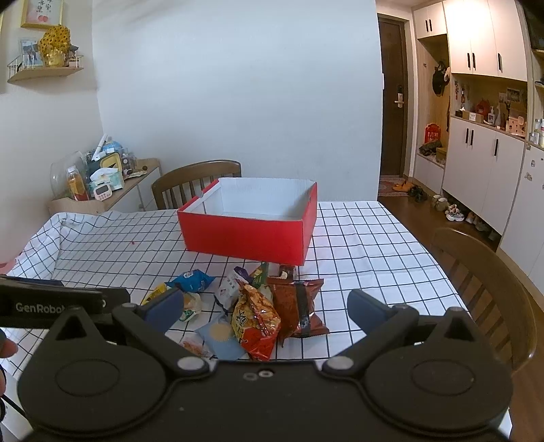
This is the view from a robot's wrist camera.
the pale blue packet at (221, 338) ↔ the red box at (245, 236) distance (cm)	20
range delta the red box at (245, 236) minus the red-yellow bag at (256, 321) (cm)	19
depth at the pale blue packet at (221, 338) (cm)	35
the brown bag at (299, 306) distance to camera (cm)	35
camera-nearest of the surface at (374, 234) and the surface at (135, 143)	surface at (374, 234)
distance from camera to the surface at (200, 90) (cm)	113
